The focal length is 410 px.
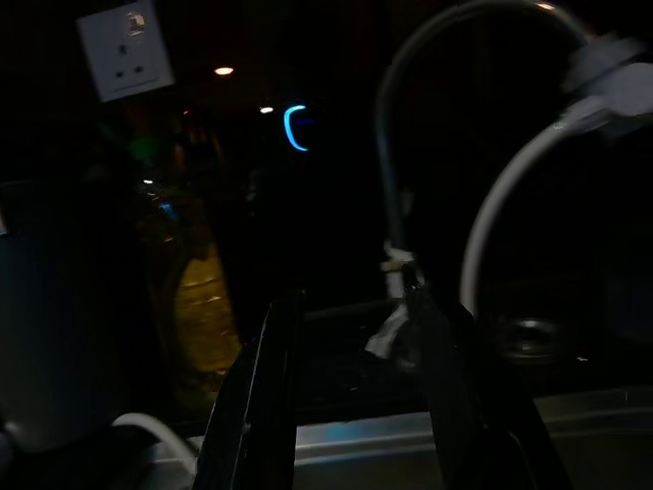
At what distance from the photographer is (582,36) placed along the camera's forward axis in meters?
0.253

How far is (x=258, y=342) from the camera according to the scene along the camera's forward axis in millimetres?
83

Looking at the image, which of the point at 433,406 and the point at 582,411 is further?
the point at 582,411

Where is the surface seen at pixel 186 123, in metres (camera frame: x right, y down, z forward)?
(-0.143, -0.112, 0.421)

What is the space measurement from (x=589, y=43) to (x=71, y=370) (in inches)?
18.40

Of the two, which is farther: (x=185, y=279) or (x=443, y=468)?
(x=185, y=279)

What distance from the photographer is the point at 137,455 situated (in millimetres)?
366

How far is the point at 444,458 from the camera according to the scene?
7.7cm

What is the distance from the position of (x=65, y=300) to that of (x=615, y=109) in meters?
0.434

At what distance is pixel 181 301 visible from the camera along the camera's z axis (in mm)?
400

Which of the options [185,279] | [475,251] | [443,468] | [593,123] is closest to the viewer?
[443,468]

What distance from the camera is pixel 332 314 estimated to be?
1.456 ft

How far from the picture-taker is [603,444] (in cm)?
31.5

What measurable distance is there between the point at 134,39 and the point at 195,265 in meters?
0.230

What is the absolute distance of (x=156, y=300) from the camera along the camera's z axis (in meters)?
0.401

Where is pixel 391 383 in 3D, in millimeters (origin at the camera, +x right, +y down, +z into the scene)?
(60, 139, 382)

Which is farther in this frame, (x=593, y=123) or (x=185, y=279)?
(x=185, y=279)

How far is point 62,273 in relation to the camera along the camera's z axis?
1.192ft

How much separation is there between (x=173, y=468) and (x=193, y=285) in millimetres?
162

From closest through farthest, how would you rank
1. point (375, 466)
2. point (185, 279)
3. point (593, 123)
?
point (593, 123) < point (375, 466) < point (185, 279)

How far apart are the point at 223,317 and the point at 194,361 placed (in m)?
0.059

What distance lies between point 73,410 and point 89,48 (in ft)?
1.134

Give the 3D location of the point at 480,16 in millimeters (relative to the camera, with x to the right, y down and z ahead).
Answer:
(110, -154, 296)
